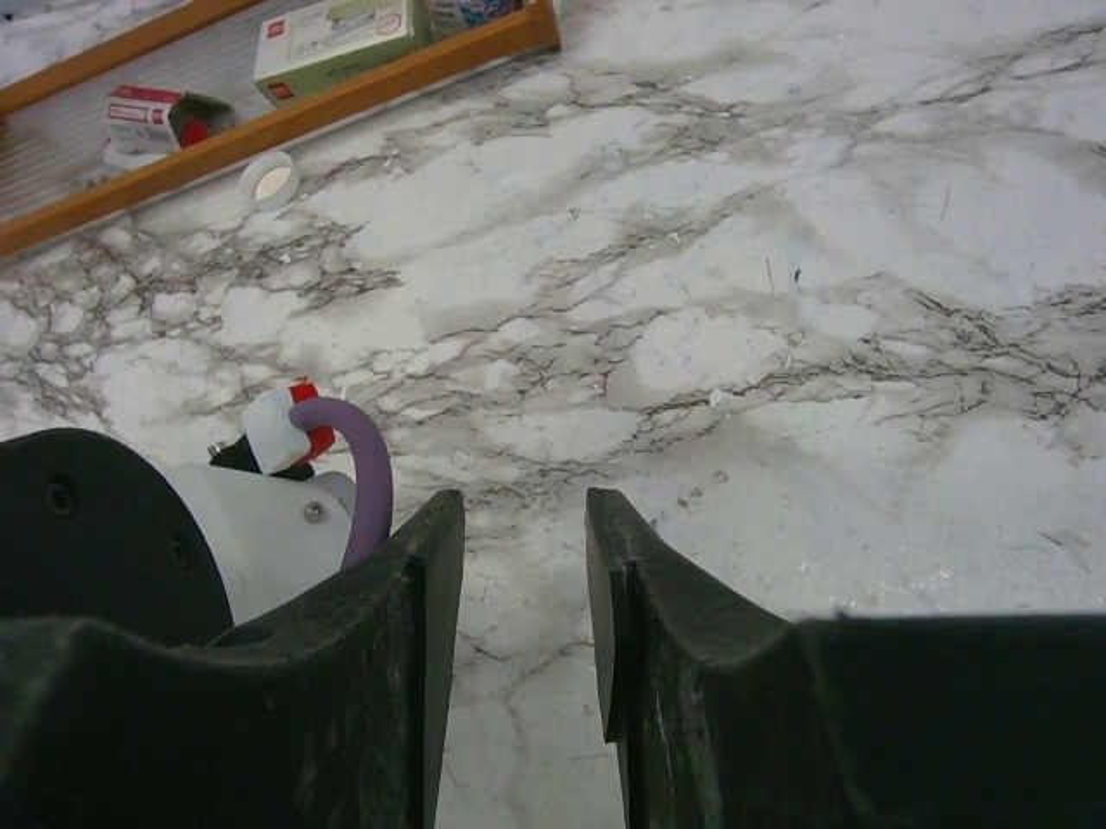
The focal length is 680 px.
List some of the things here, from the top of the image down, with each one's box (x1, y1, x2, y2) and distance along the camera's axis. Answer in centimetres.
1. green and white box: [254, 0, 430, 107], 42.7 cm
2. wooden tray: [0, 0, 560, 256], 39.3 cm
3. red and white box: [105, 86, 233, 154], 44.8 cm
4. red and white box: [242, 380, 335, 475], 17.2 cm

